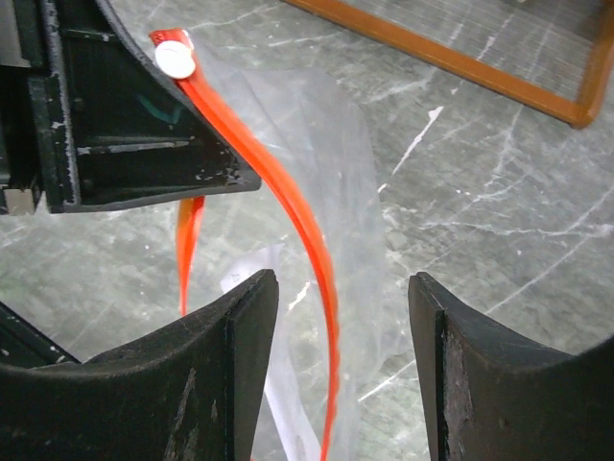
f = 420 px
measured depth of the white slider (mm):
162
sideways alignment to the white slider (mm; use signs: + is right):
-66
